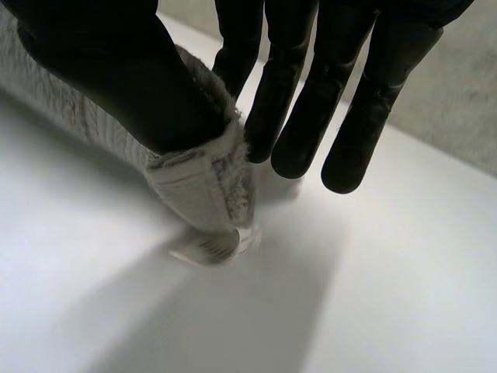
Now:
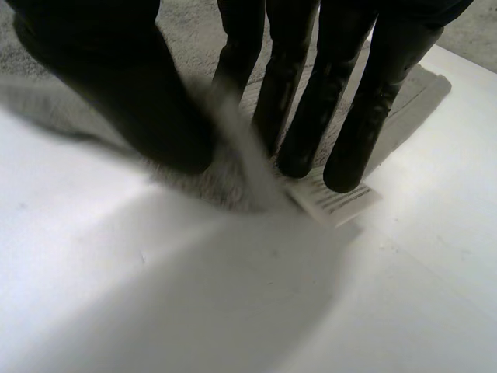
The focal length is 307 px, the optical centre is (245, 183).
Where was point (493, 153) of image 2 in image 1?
[369, 182]
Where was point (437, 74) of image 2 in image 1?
hidden
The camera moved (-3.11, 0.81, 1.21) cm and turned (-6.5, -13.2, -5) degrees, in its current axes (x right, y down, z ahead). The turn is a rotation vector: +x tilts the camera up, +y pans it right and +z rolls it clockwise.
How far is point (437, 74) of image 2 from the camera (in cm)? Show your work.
In image 1: hidden, so can't triangulate
Depth by eye ~ 45.9 cm
